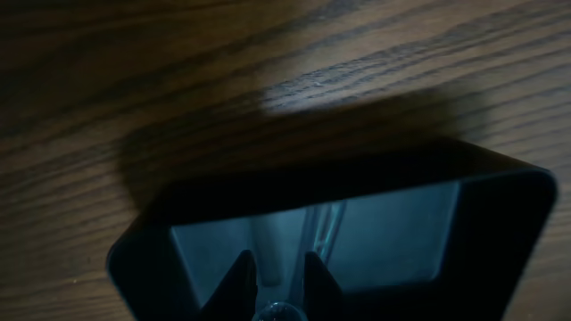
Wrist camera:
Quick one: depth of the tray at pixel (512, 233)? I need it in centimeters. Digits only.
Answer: 13.8
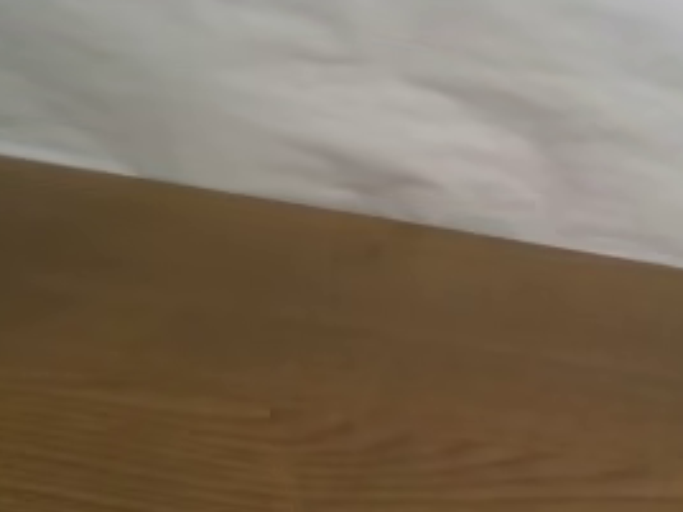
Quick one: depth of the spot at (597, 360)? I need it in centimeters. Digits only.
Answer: 48.4
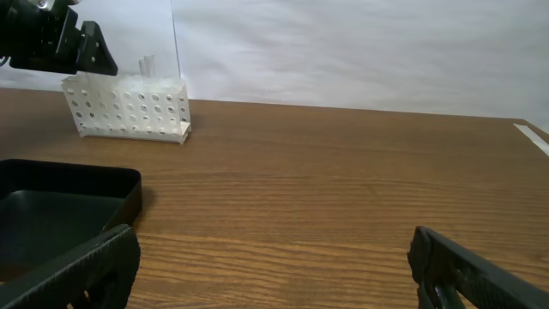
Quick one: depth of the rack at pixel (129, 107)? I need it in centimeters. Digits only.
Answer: 43.9
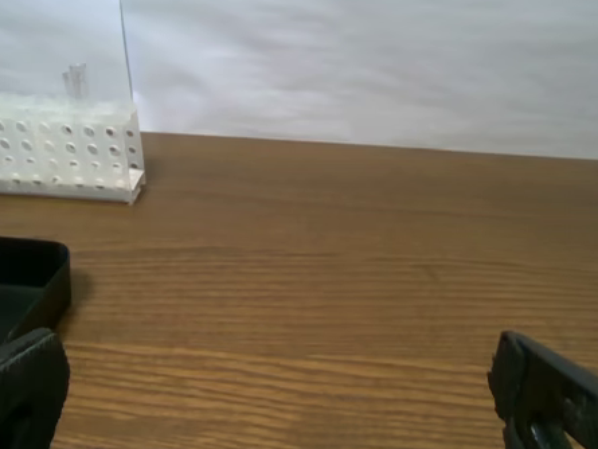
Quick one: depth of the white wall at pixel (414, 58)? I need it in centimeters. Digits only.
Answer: 56.5
